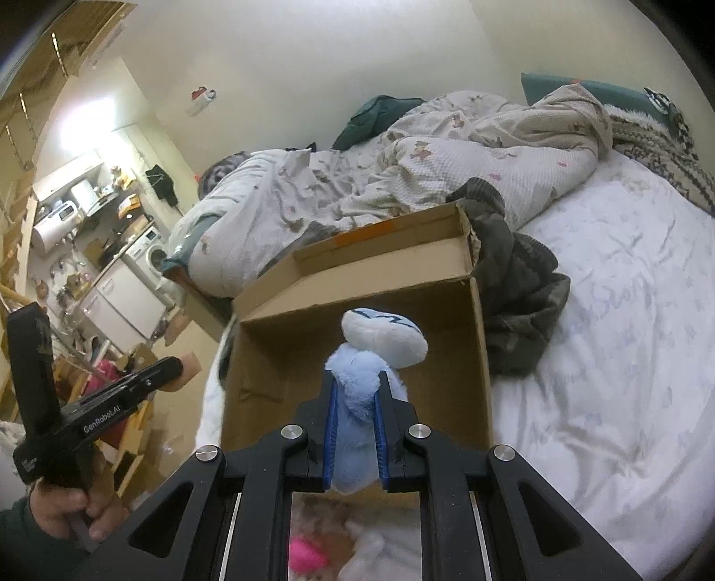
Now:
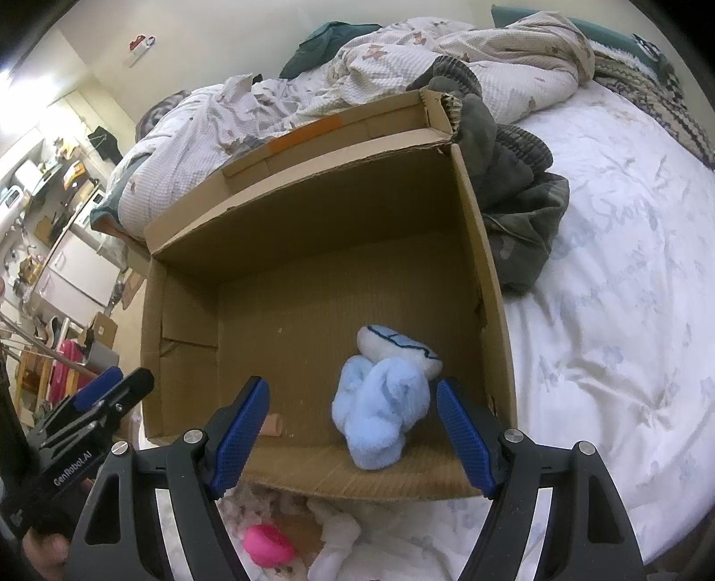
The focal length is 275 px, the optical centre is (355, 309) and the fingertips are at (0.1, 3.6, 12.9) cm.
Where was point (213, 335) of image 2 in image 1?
[281, 391]
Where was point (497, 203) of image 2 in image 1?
[509, 304]
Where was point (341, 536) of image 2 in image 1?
[369, 548]
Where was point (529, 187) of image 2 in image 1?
[536, 290]
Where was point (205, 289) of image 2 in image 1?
[276, 354]
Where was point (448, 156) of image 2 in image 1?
[468, 286]
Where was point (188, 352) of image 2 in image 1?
[260, 402]
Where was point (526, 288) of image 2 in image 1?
[528, 371]
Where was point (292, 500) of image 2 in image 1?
[333, 520]
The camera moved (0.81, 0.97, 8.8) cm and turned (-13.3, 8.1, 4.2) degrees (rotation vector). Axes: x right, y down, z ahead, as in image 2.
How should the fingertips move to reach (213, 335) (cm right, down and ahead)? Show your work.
Same point in image 1: (281, 391)
Lens distortion: too large to triangulate
Depth ≈ 28.9 cm
Right of the camera ≈ -16.4 cm
Down from the camera ≈ 3.0 cm
Offset = (right, down, depth) - fingertips = (-16.4, 3.0, 28.9) - (0.1, 3.6, 12.9) = (-16.5, -0.6, 16.0) cm
Between the fingers? no
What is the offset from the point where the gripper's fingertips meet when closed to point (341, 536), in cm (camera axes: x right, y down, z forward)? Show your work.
Same point in image 1: (369, 548)
Lens distortion: too large to triangulate
Depth ≈ 16.5 cm
Right of the camera ≈ -1.1 cm
Down from the camera ≈ 18.1 cm
Offset = (right, down, depth) - fingertips = (-1.1, 18.1, 16.5) - (0.1, 3.6, 12.9) = (-1.2, 14.5, 3.6) cm
Between the fingers? no
